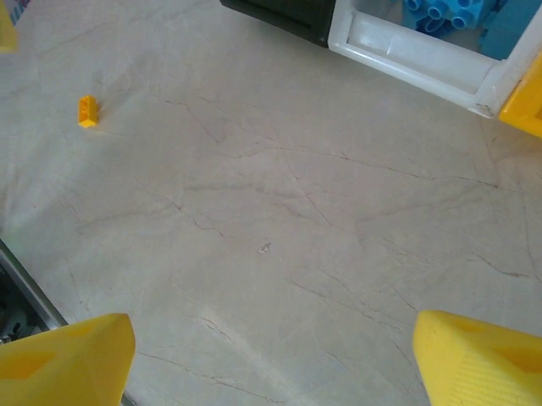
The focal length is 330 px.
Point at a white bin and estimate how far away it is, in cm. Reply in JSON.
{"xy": [406, 55], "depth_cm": 20.0}
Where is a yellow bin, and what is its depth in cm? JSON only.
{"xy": [525, 105], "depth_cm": 16.8}
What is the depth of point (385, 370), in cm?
20.5
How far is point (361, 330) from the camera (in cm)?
21.6
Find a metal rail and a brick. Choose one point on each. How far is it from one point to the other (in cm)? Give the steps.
Metal rail: at (25, 283), depth ≈ 34.4 cm
Brick: at (87, 111), depth ≈ 35.1 cm
Gap across the image ≈ 19.2 cm
Depth gap = 35.1 - 34.4 = 0.7 cm
Straight-line distance = sqrt(gap across the image^2 + depth gap^2) = sqrt(19.2^2 + 0.7^2) = 19.2 cm
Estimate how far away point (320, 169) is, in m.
0.252
